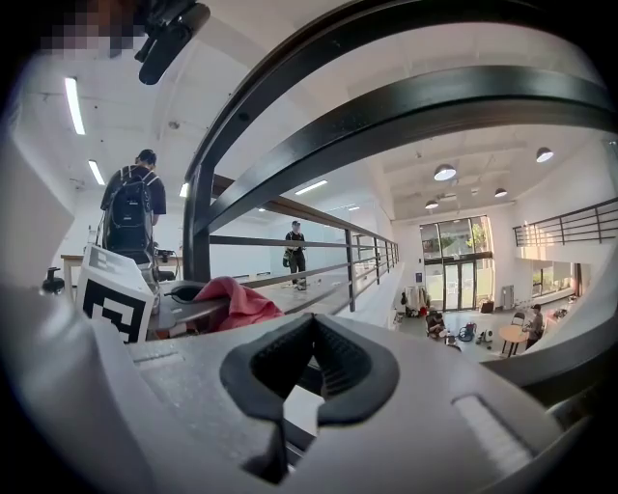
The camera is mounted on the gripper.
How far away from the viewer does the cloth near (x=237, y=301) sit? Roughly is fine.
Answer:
6 inches
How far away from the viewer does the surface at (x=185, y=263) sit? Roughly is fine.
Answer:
14 inches
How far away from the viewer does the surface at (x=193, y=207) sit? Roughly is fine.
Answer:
11 inches
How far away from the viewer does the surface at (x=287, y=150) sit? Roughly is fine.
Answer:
4 inches
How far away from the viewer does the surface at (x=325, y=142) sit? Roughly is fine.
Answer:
3 inches
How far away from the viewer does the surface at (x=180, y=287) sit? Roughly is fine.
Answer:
6 inches
